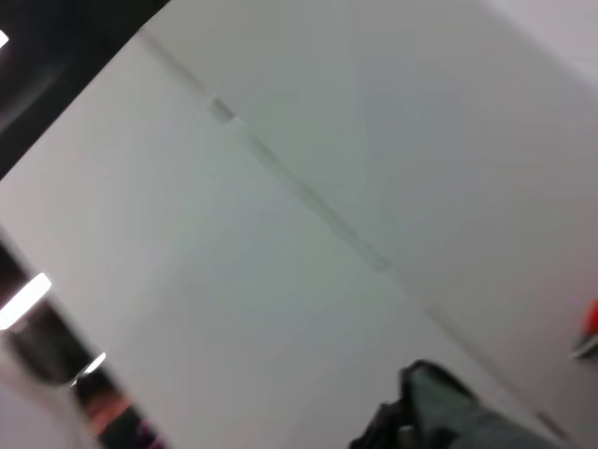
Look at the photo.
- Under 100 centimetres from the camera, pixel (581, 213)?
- Yes.
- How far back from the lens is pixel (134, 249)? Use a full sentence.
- The camera is separated from pixel (134, 249) by 91.9 centimetres.
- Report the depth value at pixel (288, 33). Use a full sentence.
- The depth of pixel (288, 33) is 95.5 centimetres.
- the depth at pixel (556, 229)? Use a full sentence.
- The camera sees pixel (556, 229) at a depth of 82.3 centimetres.
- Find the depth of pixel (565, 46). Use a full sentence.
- From the lens, pixel (565, 46) is about 86.0 centimetres away.
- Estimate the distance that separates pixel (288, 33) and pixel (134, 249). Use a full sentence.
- The estimated distance from pixel (134, 249) to pixel (288, 33) is 44.0 centimetres.
